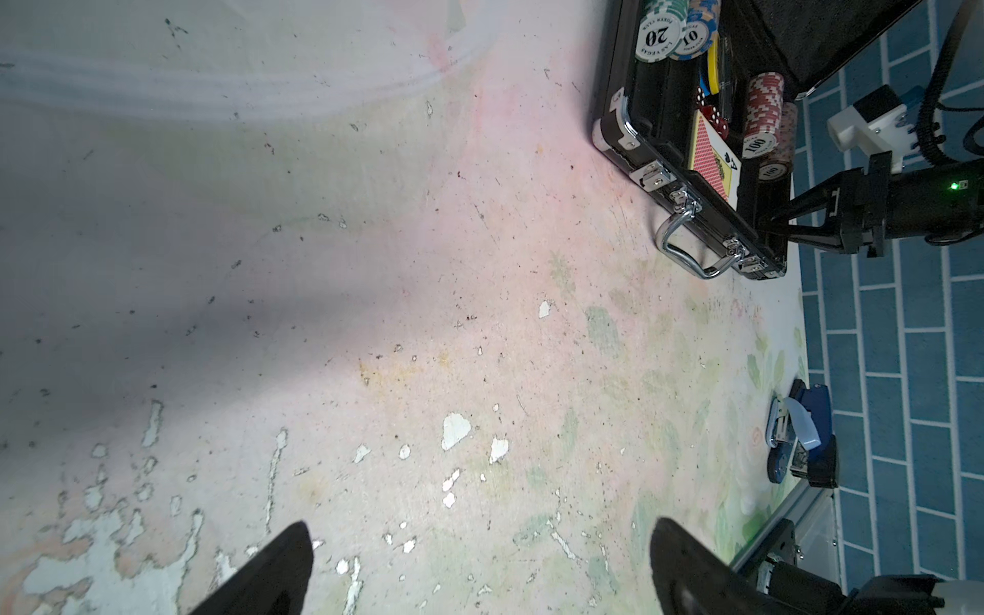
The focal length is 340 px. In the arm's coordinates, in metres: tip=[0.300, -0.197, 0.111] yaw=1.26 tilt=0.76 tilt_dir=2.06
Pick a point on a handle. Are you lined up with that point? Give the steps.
Handle: at (684, 214)
Spot straight below the gripper: (378, 431)
Gap right in the picture ≈ 0.263 m
Gap up in the picture ≈ 0.147 m
Picture right, in the arm's axes = (cos(yaw), sin(yaw)) = (cos(1.26), sin(1.26)) = (0.306, 0.952)
Picture up, in the arm's axes = (-sin(yaw), cos(yaw)) = (-0.952, 0.306)
Move = gap right × picture right + gap up × picture up = 0.263 × (0.306, 0.952) + 0.147 × (-0.952, 0.306) = (-0.059, 0.295) m
Goal = tip + move = (0.300, -0.197) + (-0.059, 0.295) = (0.241, 0.098) m
Distance to move = √((-0.059)² + 0.295²) = 0.301 m
Lined up (within 0.02 m)? 0.301 ≥ 0.02, so no
